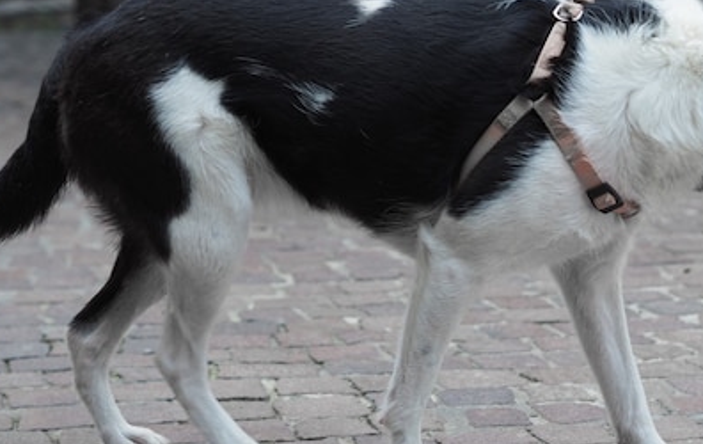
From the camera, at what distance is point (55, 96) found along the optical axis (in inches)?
178

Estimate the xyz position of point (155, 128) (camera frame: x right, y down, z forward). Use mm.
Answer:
(-455, -216, 4223)

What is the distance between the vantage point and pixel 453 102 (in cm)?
415

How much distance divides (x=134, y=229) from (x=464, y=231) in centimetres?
83

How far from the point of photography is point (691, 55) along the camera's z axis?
410cm

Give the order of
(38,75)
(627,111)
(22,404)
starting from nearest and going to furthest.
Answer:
(627,111) < (22,404) < (38,75)

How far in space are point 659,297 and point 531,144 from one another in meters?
2.27

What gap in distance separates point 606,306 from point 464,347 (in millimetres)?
1227

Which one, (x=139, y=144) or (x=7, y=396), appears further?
(x=7, y=396)

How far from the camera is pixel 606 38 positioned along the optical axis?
164 inches

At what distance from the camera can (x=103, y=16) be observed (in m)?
4.52

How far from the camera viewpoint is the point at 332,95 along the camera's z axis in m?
4.20

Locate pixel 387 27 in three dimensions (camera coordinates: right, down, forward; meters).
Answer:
(0.09, -0.45, 4.24)

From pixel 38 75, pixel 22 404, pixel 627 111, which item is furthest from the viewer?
pixel 38 75

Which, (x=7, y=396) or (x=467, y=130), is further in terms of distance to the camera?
(x=7, y=396)

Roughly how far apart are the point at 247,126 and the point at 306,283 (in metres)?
2.24

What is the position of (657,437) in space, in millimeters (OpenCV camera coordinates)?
(753, 531, 4421)

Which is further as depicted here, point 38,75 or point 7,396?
point 38,75

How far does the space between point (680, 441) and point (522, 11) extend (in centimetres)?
127

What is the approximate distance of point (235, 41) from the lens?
13.9 feet

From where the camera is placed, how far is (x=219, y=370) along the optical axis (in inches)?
213

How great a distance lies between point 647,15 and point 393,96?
0.62 m

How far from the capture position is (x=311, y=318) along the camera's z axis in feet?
19.6
